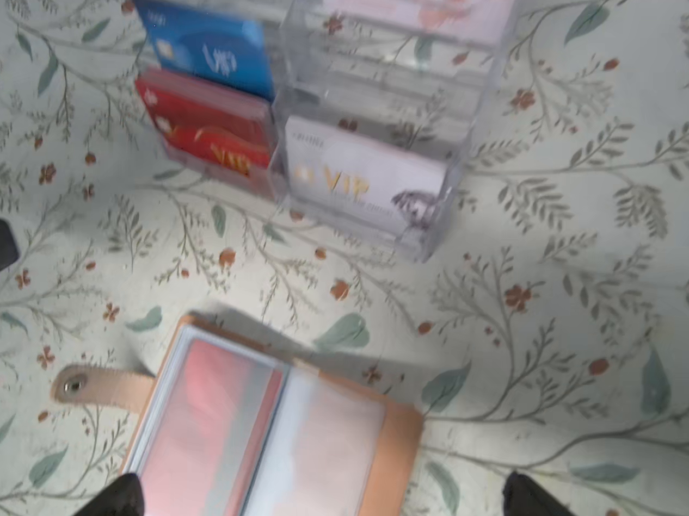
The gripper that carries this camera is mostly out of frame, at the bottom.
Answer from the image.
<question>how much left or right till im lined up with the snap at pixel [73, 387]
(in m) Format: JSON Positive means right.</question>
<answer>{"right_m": -0.135}</answer>
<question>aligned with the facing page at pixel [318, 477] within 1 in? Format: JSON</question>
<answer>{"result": false}</answer>
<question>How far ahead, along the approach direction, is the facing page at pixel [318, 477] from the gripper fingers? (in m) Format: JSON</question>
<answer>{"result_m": 0.057}</answer>
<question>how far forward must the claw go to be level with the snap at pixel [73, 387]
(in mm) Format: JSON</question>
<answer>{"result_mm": 96}</answer>
